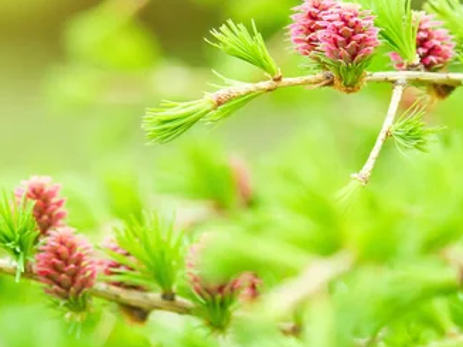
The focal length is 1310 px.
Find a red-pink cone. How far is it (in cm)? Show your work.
Pixel: (65, 266)
Opposite edges: (57, 228), (75, 309)
Apparent span = sqrt((75 - 57)^2 + (309 - 228)^2) = 83 px
True span ≈ 1.6 cm
Distance from the camera = focal length * true span / apparent span = 1310 * 1.6 / 83 = 25.3 cm
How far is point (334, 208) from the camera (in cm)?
23.3
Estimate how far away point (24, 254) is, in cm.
25.4
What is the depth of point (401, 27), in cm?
24.5
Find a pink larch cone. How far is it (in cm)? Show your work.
Pixel: (115, 278)
Opposite edges: (105, 238), (139, 323)
Apparent span = sqrt((139 - 105)^2 + (323 - 238)^2) = 92 px
True span ≈ 1.9 cm
Distance from the camera = focal length * true span / apparent span = 1310 * 1.9 / 92 = 27.1 cm
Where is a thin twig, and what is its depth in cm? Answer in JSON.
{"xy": [371, 80], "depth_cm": 24.2}
